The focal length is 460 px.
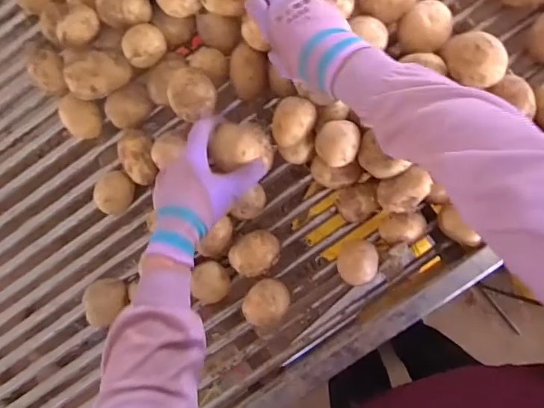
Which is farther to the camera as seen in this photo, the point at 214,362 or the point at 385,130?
the point at 214,362

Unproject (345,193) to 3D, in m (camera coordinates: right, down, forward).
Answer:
(0.093, -0.014, 0.583)

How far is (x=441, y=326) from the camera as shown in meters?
1.248

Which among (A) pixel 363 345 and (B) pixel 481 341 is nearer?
(A) pixel 363 345

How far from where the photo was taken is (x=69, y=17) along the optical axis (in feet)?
1.890

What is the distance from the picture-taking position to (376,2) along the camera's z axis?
0.557 metres

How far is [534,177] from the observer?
0.310m

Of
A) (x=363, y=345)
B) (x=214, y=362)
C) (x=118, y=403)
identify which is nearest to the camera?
(x=118, y=403)

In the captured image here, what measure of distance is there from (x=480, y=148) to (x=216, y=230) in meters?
0.327

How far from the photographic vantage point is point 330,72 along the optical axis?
0.446m

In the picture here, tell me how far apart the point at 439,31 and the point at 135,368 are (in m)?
0.514

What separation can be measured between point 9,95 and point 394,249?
23.66 inches

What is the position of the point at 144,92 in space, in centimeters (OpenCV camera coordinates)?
(-17.0, -14.9, 61.5)

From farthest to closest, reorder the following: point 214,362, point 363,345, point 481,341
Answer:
point 481,341 → point 214,362 → point 363,345

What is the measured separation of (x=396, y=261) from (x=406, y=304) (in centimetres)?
5.3

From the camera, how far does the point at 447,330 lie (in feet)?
4.064

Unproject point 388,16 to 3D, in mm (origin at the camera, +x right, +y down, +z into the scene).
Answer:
(143, -230, 565)

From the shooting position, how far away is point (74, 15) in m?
0.575

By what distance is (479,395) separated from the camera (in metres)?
0.314

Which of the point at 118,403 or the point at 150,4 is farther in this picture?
the point at 150,4

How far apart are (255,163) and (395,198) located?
17.5 centimetres

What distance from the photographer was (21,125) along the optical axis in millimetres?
691

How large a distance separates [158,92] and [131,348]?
1.087 feet
